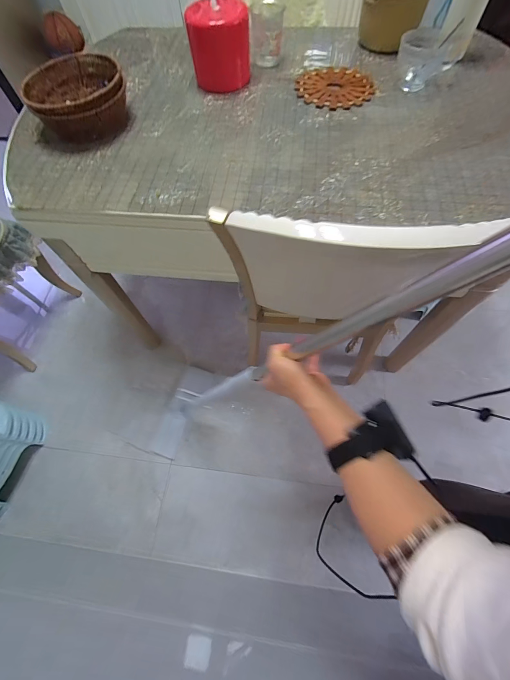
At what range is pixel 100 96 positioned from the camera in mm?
629

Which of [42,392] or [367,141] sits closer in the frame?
[367,141]

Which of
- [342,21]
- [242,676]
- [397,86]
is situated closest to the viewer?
[242,676]

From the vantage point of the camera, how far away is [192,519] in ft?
3.37

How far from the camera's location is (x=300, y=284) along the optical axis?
0.66 m

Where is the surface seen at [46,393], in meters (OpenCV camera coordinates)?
(-0.963, 0.247, 1.359)

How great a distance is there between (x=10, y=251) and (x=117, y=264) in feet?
2.17

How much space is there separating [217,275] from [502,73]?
89.7 centimetres

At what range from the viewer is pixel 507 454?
1095 mm

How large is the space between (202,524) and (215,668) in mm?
585

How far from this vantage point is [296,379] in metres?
0.37

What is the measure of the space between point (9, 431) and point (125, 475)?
44.9cm

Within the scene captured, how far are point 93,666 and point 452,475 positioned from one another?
1147mm

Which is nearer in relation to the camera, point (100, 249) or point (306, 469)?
point (100, 249)

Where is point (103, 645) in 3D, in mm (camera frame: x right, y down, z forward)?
(-250, 505, 485)

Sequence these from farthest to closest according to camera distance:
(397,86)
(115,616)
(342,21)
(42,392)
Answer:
(42,392) → (342,21) → (397,86) → (115,616)

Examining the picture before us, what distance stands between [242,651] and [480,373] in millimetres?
1230

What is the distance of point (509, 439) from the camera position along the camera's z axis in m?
1.11

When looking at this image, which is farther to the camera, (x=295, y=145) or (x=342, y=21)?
(x=342, y=21)

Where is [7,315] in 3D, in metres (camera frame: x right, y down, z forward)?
(-1.101, -0.109, 1.310)

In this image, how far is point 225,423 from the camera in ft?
3.82

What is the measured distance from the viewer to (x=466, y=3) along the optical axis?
2.385ft

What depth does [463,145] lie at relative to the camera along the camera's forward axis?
0.64m
